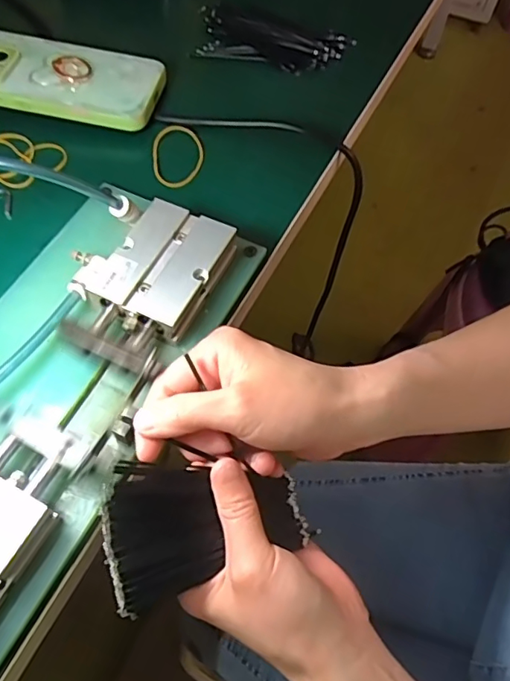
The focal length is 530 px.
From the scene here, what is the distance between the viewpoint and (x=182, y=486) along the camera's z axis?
0.24m

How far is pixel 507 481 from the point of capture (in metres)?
0.47

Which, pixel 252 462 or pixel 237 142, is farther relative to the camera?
pixel 237 142

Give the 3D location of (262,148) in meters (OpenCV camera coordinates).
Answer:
(0.005, -0.136, 0.388)

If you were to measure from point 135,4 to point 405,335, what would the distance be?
2.128 ft

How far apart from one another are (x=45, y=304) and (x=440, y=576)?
1.227 feet

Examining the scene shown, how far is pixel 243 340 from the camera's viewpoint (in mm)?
262

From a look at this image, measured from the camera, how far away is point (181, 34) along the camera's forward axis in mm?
510

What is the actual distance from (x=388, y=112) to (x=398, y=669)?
5.998 ft

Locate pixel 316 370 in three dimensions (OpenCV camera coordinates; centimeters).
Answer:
(3.0, 1.5, 25.6)

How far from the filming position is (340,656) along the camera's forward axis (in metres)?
0.23

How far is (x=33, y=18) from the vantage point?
0.46 m

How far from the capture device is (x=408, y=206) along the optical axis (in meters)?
1.47

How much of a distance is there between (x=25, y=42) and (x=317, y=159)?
0.24m

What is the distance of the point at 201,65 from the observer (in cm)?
43.2

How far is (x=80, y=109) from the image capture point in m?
0.37

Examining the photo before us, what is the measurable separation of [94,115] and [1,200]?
0.285 feet

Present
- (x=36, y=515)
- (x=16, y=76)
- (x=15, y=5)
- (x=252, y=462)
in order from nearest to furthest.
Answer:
(x=36, y=515) → (x=252, y=462) → (x=16, y=76) → (x=15, y=5)

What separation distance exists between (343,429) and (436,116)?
2012 millimetres

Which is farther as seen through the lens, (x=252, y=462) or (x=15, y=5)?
(x=15, y=5)

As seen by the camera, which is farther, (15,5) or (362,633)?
(15,5)

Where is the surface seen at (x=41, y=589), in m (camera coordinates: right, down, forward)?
(-0.096, 0.112, 0.228)

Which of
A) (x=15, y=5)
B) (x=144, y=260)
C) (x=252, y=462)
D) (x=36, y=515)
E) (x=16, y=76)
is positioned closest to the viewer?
(x=36, y=515)
